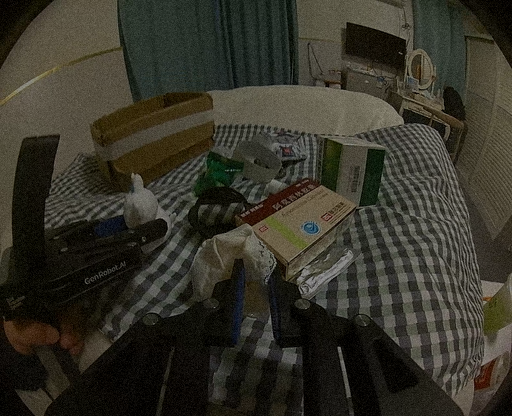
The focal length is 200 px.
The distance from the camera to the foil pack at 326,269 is seventeen centimetres.
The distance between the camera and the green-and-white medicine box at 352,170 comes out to twenty-two centimetres.
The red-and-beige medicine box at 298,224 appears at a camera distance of seventeen centimetres.
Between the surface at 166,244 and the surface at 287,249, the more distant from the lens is the surface at 166,244.
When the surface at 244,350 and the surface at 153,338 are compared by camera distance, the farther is the surface at 244,350.
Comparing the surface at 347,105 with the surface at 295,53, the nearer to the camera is the surface at 347,105.
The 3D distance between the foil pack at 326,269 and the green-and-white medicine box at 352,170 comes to thirteen centimetres.
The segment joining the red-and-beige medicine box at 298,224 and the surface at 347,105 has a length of sixty-three centimetres.
